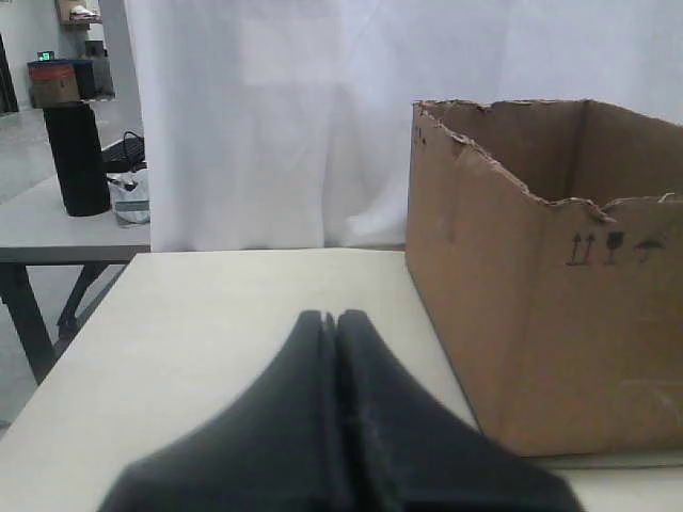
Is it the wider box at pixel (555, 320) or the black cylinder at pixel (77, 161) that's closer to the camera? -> The wider box.
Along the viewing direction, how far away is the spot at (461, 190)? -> ~39.2 cm.
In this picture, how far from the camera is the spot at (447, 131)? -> ~40.7 cm.
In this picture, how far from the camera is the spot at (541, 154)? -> ~56.3 cm.
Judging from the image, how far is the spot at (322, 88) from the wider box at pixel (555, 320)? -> ~41.5 cm.
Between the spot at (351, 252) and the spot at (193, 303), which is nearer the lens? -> The spot at (193, 303).
